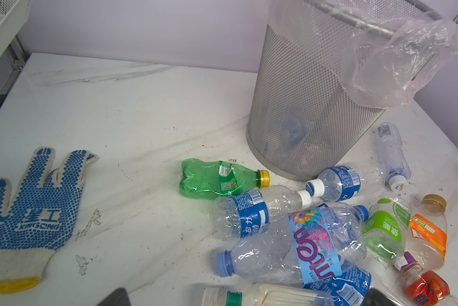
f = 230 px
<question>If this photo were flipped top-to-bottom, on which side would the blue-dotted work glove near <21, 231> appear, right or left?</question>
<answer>Left.</answer>
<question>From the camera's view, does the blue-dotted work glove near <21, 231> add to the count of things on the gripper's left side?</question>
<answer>Yes.</answer>
